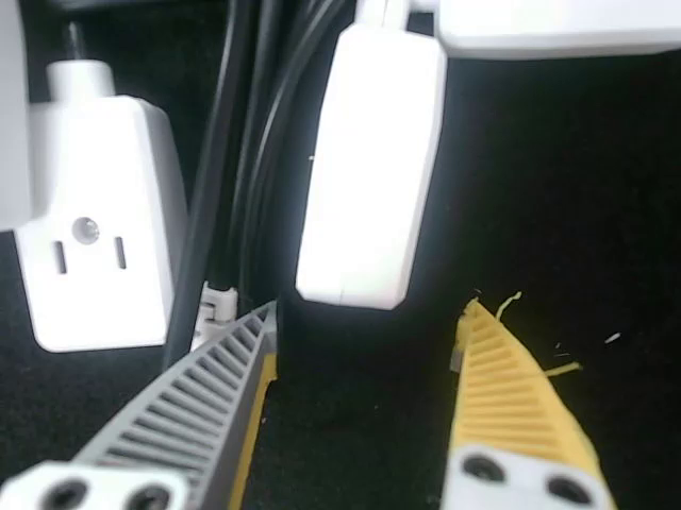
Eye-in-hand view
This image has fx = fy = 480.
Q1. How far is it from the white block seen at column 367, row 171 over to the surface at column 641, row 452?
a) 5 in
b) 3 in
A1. a

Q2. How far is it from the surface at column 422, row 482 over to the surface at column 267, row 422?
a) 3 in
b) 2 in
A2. b

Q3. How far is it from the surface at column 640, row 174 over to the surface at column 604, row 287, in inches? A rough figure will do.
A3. 1 in

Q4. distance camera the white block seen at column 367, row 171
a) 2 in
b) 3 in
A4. b

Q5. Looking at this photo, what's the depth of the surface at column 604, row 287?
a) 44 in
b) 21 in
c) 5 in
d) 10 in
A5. c

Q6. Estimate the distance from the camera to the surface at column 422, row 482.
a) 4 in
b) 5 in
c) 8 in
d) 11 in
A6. b

